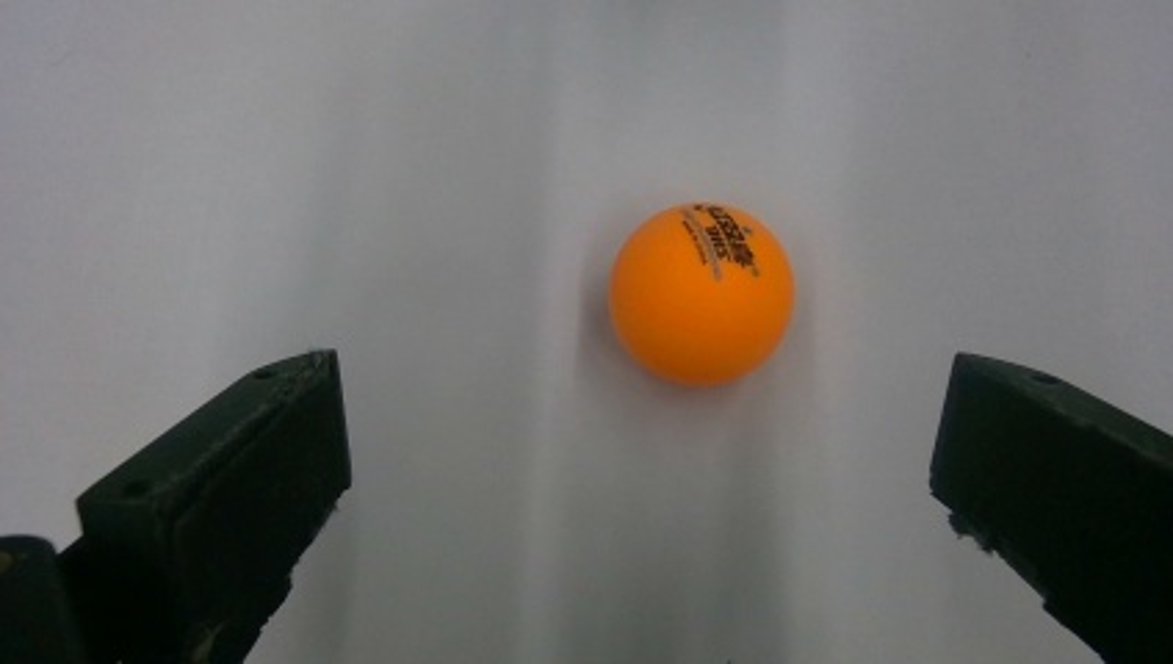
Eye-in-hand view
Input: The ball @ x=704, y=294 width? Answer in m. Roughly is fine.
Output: 0.04 metres
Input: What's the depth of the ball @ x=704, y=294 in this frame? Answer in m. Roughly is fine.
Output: 0.12 metres
